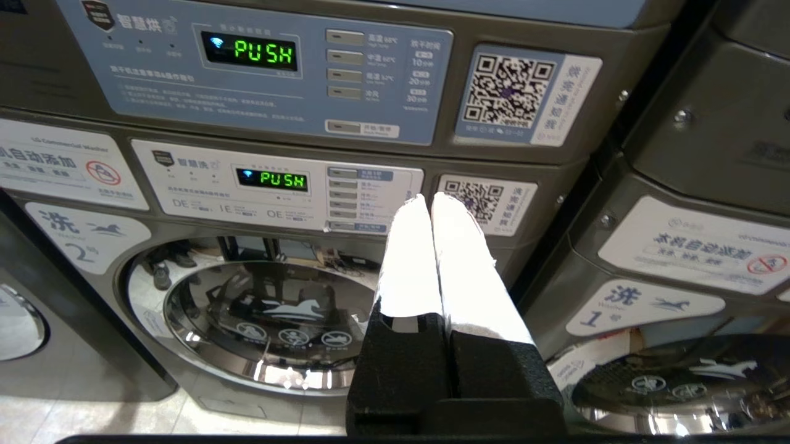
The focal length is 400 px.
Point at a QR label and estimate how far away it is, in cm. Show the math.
Location: (511, 79)
Opposite edges: (470, 86), (544, 96)
Apparent size = √((544 − 470)² + (96 − 86)²) = 75 px
True size ≈ 6.3 cm
Depth = focal length × true size ÷ apparent size = 400 × 6.3 ÷ 75 = 33.6 cm
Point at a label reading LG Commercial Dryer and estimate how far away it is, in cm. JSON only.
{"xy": [62, 162], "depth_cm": 40.9}
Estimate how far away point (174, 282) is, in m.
0.585
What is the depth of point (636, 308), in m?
0.523
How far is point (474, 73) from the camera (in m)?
0.316
